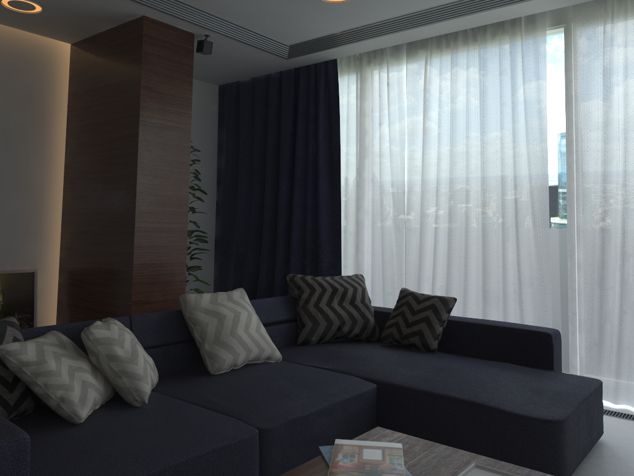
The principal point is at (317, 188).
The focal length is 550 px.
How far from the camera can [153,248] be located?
3906 mm

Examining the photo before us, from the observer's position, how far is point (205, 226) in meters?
5.60

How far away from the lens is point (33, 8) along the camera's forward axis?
381 cm

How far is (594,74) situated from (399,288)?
2.09 m

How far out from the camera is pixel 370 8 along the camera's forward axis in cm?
373

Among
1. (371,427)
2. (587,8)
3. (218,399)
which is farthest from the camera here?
(587,8)

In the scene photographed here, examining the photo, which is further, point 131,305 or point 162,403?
point 131,305

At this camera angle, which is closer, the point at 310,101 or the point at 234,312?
the point at 234,312

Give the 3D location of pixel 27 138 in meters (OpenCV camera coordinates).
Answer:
(-2.31, -0.40, 4.37)

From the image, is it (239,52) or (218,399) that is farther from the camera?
(239,52)

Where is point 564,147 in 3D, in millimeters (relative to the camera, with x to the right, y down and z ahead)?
(1710, -285, 3781)

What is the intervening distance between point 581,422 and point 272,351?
1.53 metres

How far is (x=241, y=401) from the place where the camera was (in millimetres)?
2333

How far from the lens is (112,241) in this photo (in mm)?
3953

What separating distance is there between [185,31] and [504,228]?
2.78 meters

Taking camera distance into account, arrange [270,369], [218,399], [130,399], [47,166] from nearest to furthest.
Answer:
[130,399] < [218,399] < [270,369] < [47,166]

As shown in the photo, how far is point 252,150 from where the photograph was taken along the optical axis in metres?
5.48

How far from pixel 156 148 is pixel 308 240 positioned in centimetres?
162

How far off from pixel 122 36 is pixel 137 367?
2.68 m

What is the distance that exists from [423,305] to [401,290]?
0.81 ft

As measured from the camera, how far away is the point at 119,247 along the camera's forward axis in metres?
3.89

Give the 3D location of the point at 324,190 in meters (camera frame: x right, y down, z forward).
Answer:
(0.06, 0.01, 4.84)

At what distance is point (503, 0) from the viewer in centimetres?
354
